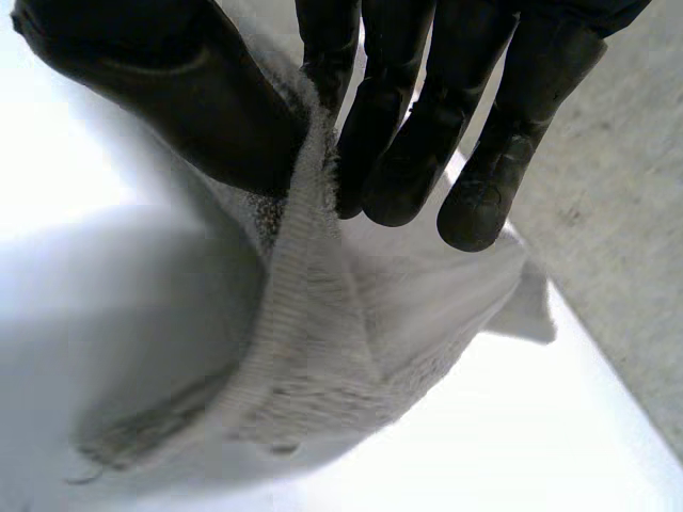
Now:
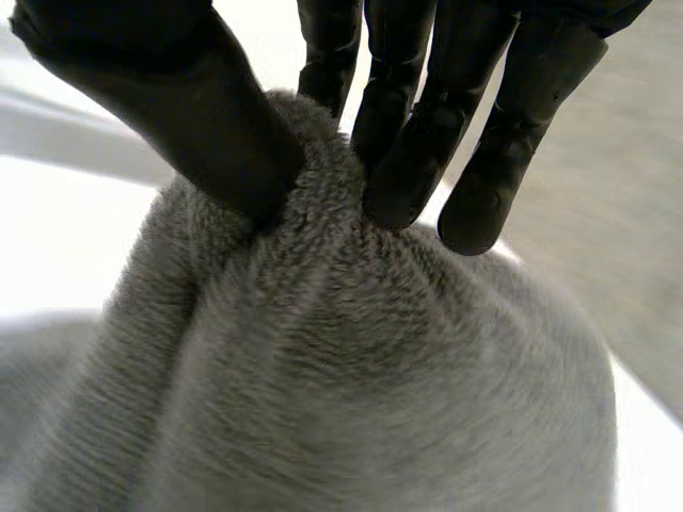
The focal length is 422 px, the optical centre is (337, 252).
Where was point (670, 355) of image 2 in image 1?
[553, 218]
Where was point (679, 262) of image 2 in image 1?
[576, 136]
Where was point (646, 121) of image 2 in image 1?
out of view
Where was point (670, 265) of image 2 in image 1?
[569, 138]
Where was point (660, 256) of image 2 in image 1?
[562, 130]
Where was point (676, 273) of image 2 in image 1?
[572, 145]
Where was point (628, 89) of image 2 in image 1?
out of view
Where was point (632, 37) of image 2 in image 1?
out of view
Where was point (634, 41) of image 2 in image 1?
out of view
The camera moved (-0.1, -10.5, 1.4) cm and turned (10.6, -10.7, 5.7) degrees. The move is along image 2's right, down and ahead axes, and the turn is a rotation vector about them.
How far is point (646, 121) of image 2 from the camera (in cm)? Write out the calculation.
Match in image 1: out of view, so can't triangulate
Depth by eye ≈ 53.0 cm
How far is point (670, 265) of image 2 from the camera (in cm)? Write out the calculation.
Match in image 1: (569, 138)
Lens distortion: small
Without the rotation = (569, 138) rotated by (-10.6, 10.7, -5.7) degrees = (662, 181)
Disparity in y = 181 − 265 = -84 px
Pixels from centre = 181 − 252 = -71 px
Depth = (focal length × move down − pixels from centre × move ahead) ÷ disparity = (422 × (-10.5) − (-71) × 1.4) ÷ (-84) = (-4431 − (-99.4)) ÷ (-84) = -4331.6 ÷ (-84) = 51.6 cm
